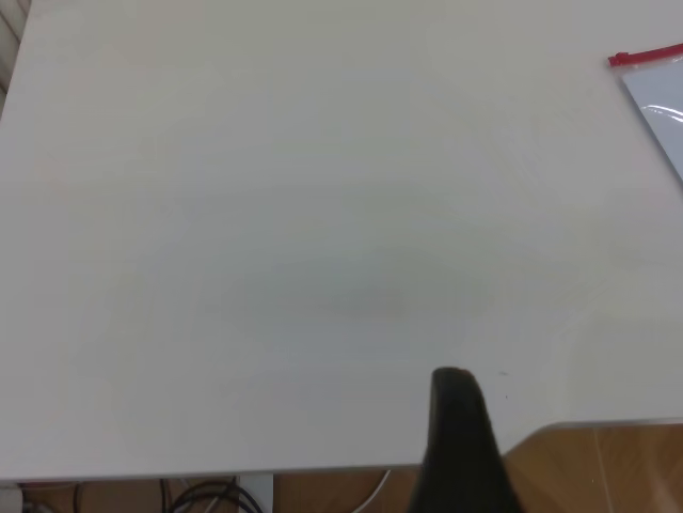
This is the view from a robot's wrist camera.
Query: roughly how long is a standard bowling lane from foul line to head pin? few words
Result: About 18 m (60 ft)
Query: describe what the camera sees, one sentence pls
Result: A mostly bare white tabletop seen from above, with a clear red-topped plastic pouch at the right edge, a dark blurry finger-like shape at the bottom, and cables on a brown floor below.
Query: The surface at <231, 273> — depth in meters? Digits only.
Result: 0.515
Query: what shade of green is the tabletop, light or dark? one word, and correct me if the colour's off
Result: White
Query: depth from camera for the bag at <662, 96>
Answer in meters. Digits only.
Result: 0.576
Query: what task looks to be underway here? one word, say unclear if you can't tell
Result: Unclear
